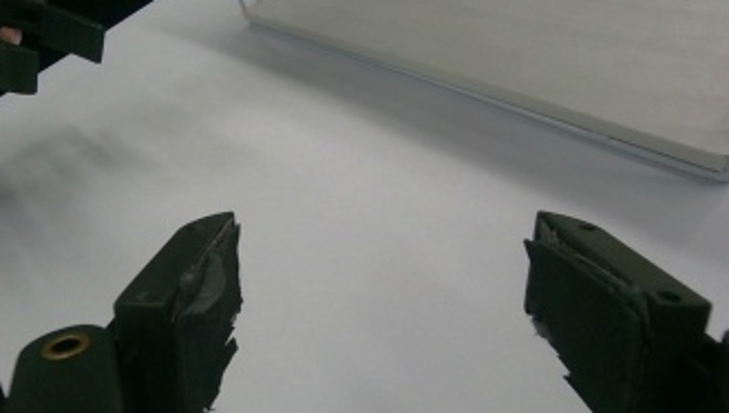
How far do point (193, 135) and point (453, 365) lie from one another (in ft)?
0.838

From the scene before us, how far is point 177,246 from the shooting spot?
0.282ft

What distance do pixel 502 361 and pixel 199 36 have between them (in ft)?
1.337

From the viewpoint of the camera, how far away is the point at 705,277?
19.9cm

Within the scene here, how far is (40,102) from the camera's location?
17.59 inches

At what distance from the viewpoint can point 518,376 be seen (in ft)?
0.623

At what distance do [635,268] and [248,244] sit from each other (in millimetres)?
222

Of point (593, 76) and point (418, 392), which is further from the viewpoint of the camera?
point (593, 76)

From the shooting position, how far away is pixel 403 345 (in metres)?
0.210

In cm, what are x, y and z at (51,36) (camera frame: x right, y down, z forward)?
(-19.6, -10.6, 29.2)

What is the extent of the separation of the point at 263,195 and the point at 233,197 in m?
0.021

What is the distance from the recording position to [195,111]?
0.375 m

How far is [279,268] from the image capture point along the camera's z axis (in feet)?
0.835

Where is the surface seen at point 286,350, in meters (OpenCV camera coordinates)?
(-0.037, 0.067, 0.221)

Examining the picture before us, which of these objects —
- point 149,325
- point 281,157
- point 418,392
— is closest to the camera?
point 149,325

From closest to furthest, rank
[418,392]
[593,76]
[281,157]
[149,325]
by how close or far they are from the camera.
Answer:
[149,325] → [418,392] → [593,76] → [281,157]

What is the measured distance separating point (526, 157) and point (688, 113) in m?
0.075

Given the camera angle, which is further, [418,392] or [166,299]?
[418,392]

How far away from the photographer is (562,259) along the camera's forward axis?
0.293 ft

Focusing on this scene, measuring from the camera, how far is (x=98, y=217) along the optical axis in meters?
0.318

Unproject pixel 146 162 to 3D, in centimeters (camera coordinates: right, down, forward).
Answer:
(-16.0, -3.2, 34.6)

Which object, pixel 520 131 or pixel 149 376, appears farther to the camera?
pixel 520 131

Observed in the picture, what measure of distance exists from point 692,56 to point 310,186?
0.218 metres
